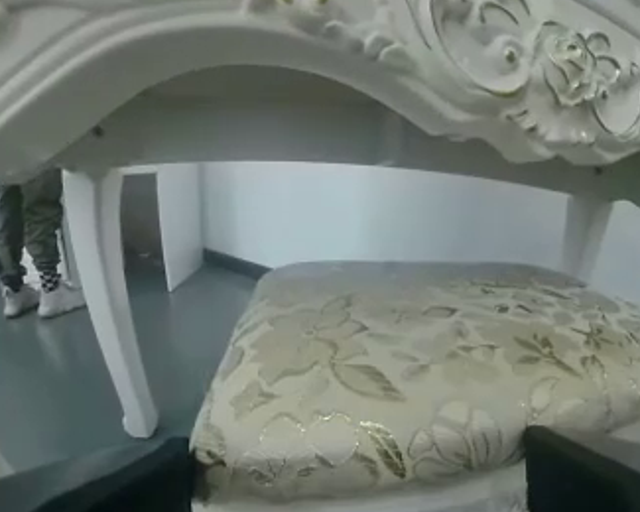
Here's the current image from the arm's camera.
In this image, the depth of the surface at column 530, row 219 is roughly 75.0 centimeters.
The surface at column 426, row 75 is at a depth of 10.7 centimeters.
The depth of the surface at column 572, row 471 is 4.7 centimeters.
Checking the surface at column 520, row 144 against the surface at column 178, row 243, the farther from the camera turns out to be the surface at column 178, row 243.
